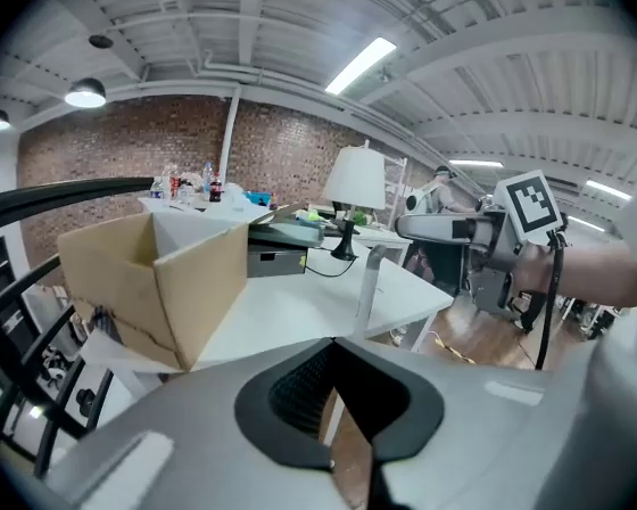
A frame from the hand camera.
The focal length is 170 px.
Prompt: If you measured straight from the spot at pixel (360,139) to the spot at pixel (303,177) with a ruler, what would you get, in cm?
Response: 146

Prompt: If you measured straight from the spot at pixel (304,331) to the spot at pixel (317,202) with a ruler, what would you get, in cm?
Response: 324

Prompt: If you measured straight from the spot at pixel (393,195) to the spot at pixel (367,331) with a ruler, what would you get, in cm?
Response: 372

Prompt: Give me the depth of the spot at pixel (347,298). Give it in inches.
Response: 15

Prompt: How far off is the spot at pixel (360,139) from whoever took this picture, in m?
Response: 3.07

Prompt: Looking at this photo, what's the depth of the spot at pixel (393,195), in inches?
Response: 133

